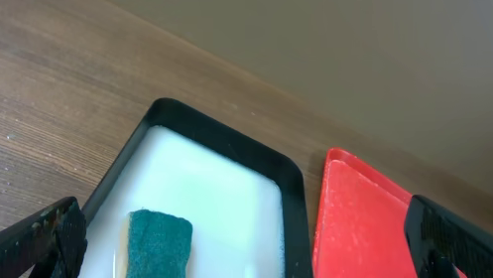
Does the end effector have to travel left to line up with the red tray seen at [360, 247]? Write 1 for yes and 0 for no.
0
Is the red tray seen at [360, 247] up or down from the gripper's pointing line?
It's down.
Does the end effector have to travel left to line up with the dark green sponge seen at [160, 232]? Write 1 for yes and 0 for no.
1
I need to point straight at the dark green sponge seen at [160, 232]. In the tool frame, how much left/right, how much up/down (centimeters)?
You'd move 6.1 centimeters left and 11.9 centimeters down.
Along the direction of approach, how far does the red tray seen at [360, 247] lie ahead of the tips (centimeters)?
19.6 centimeters.
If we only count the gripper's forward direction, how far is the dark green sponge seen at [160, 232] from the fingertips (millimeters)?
About 98 millimeters along the axis.
